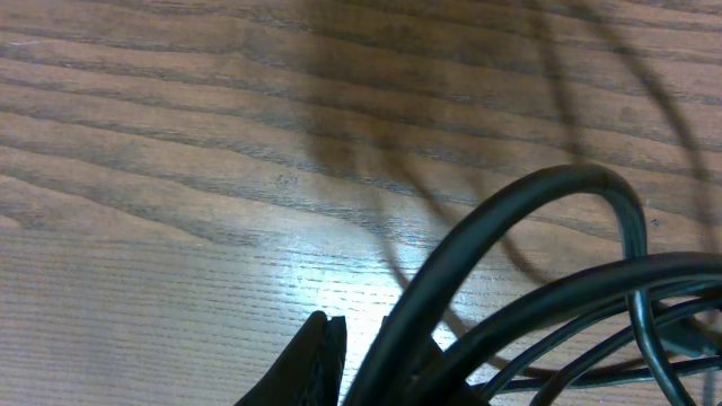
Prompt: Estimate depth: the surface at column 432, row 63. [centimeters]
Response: about 12.0 centimeters

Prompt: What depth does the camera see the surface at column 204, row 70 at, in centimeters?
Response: about 12.4 centimeters

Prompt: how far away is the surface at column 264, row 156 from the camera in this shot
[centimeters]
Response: about 13.1 centimeters

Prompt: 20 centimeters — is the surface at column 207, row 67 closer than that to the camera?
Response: yes

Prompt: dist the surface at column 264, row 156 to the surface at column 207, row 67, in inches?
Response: about 1.4 inches

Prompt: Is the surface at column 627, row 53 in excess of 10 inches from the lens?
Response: no

